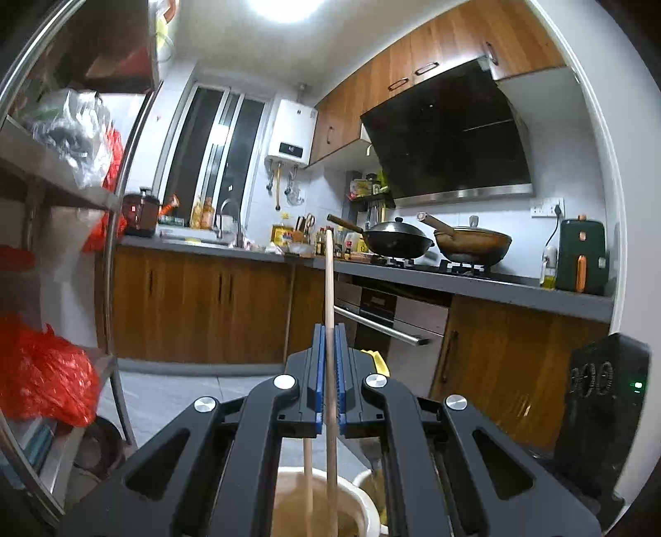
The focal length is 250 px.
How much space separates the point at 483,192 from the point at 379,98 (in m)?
0.791

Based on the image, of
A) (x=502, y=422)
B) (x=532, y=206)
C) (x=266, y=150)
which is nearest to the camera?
(x=502, y=422)

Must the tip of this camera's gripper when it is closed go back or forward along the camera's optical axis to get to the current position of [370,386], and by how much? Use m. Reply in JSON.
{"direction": "back", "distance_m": 0.054}

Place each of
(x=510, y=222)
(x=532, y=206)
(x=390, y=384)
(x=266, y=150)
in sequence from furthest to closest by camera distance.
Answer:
(x=266, y=150) > (x=510, y=222) > (x=532, y=206) > (x=390, y=384)

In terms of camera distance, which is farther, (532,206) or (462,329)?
(532,206)

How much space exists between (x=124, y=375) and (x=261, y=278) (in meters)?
1.066

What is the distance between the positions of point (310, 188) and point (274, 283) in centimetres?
97.8

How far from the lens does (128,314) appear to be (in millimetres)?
1076

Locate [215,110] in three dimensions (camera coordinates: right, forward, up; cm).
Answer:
(-99.3, 177.5, 142.3)

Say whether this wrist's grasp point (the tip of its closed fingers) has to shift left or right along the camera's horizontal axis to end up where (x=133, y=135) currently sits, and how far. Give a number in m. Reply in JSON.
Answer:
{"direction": "left", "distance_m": 0.539}

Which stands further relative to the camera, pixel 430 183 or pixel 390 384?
pixel 430 183

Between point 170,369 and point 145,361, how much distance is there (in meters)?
0.165

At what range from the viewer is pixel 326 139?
5.673 feet

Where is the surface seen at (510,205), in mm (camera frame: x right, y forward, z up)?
(846, 928, 303)

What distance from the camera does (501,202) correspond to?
96.9cm

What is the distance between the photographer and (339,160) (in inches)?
68.96

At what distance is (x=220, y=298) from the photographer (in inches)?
52.89

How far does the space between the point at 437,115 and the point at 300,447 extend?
5.393ft

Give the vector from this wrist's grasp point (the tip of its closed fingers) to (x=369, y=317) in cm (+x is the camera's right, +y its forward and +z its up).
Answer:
(15.2, 77.2, -13.3)

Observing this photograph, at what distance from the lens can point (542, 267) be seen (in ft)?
2.111

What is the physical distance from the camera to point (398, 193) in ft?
4.846

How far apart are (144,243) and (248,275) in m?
0.636

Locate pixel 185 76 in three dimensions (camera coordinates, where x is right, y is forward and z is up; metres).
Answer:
(-1.148, 1.348, 1.571)

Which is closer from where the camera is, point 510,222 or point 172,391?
point 510,222

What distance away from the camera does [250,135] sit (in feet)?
6.492

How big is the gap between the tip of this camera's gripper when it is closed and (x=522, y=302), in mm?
499

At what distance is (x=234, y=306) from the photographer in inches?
54.51
